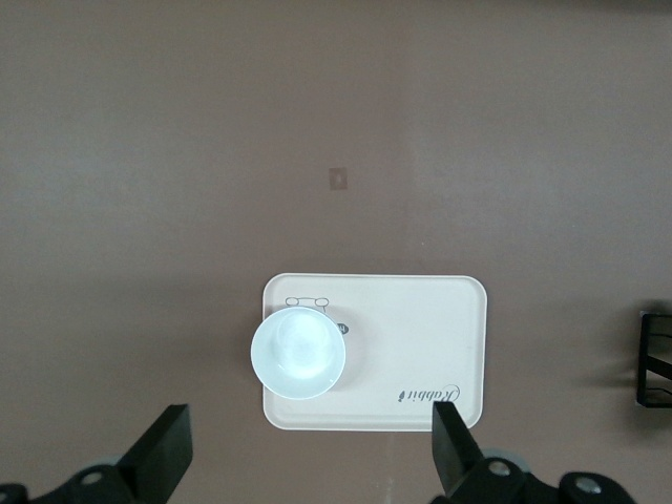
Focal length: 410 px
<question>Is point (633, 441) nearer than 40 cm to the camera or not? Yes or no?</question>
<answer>No</answer>
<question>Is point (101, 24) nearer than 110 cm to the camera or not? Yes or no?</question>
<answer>Yes</answer>
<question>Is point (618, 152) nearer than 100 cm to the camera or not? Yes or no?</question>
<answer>Yes</answer>
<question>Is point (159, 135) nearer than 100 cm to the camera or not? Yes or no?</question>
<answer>Yes</answer>
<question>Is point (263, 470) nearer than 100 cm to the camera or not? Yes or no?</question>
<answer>Yes</answer>
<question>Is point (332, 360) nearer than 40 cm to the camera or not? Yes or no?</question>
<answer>No</answer>
